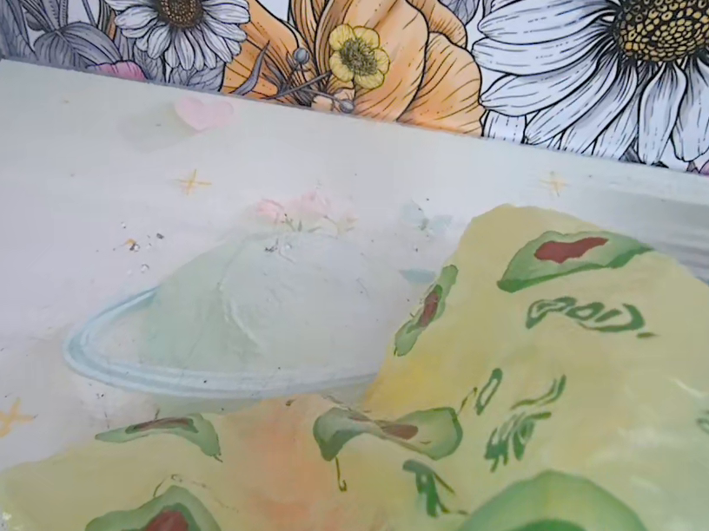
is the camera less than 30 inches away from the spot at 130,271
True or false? true
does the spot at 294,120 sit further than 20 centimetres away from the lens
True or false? true
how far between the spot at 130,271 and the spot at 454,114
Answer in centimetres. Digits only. 34.9
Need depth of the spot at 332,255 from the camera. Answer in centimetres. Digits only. 46.0
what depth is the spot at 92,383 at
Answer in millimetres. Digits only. 365
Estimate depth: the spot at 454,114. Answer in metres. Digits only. 0.606
